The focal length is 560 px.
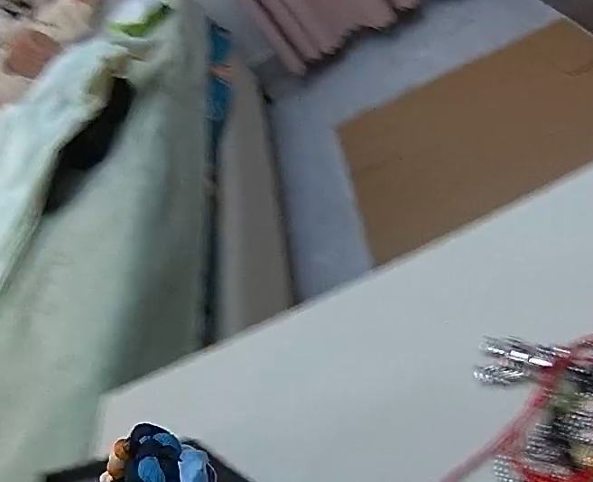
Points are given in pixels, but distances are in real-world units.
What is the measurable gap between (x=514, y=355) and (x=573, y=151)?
2.722 ft

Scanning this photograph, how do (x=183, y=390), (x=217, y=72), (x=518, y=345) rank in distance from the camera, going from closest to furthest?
1. (x=518, y=345)
2. (x=183, y=390)
3. (x=217, y=72)

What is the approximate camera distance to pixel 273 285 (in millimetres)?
837

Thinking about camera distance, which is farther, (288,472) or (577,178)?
(577,178)

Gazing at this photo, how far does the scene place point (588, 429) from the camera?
0.594 ft

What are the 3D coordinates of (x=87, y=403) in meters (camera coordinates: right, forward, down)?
(-0.157, 0.385, 0.120)

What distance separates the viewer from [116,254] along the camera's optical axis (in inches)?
21.13

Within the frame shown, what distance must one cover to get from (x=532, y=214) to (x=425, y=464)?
14.3cm

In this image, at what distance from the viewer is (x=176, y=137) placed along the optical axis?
78.3cm

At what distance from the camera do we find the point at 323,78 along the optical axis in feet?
5.374

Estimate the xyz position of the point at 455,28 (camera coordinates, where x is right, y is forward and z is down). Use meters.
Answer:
(0.457, 1.437, -0.603)

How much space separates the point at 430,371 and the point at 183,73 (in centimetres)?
86.0

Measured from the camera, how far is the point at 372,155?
1.231 meters

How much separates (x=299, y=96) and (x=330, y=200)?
1.844 ft

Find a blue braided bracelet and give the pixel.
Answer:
(171, 478)

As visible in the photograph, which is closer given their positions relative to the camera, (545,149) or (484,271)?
(484,271)

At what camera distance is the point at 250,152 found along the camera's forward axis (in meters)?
1.098

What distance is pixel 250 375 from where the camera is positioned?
0.309 m
